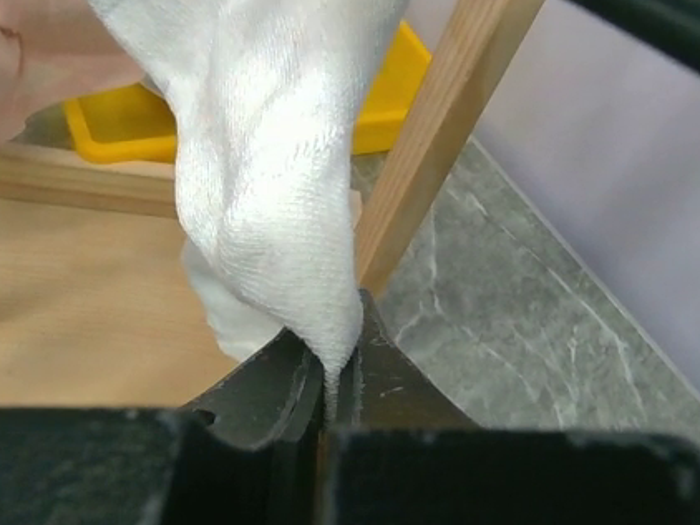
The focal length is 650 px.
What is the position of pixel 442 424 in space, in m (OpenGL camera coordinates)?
(0.011, -0.019, -0.077)

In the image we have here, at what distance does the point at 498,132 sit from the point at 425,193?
0.436m

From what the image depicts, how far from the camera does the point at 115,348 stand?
456 mm

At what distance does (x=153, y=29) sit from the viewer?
0.142 m

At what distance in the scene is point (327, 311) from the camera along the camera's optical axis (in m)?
0.108

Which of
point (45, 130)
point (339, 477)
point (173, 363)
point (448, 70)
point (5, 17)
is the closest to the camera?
point (339, 477)

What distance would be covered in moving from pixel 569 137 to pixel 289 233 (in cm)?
62.5

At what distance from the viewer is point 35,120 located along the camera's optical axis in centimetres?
55.6

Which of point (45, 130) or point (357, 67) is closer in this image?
point (357, 67)

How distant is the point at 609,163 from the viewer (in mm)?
641

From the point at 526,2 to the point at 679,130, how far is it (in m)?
0.392

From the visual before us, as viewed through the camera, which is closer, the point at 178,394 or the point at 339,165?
the point at 339,165

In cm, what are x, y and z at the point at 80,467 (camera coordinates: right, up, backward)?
(-1.3, -1.0, -3.3)

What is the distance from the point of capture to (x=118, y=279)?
0.486 m

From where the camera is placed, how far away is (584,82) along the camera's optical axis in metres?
0.635

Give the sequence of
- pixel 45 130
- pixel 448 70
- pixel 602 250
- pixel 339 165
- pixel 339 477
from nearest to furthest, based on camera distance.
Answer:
pixel 339 477, pixel 339 165, pixel 448 70, pixel 45 130, pixel 602 250

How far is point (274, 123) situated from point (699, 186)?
0.570 m

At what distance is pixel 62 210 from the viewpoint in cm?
50.6

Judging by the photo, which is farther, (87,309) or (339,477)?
(87,309)

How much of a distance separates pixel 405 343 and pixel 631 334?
237mm

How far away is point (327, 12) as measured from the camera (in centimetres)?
11.3

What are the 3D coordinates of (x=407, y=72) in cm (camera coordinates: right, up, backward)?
(6.3, 21.0, -70.6)

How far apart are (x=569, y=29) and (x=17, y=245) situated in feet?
1.756
